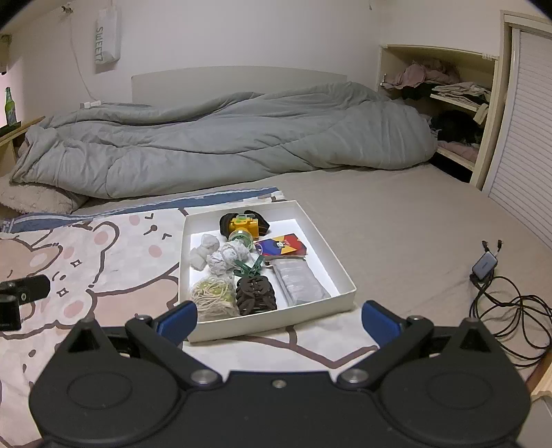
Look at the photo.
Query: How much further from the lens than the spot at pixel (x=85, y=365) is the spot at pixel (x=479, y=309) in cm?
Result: It's 36.3 cm farther away.
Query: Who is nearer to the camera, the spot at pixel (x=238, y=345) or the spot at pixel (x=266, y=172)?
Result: The spot at pixel (x=238, y=345), by the look of it.
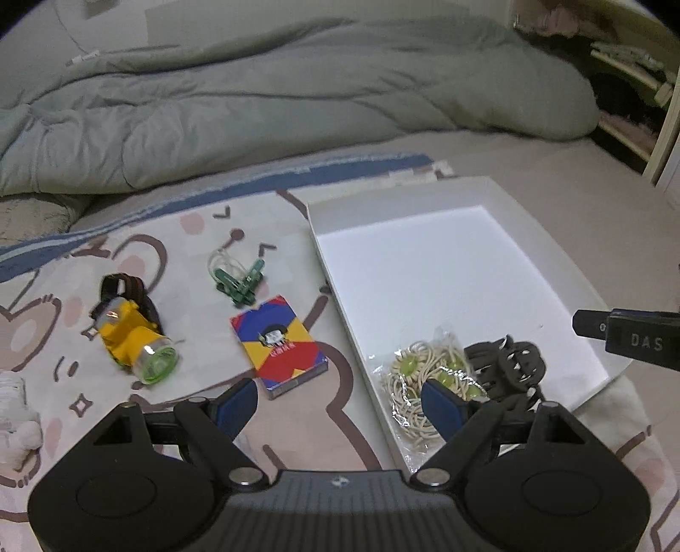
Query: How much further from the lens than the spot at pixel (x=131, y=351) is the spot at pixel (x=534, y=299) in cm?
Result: It's 7.7 cm farther away.
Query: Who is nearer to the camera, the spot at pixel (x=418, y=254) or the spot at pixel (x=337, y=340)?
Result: The spot at pixel (x=337, y=340), by the look of it.
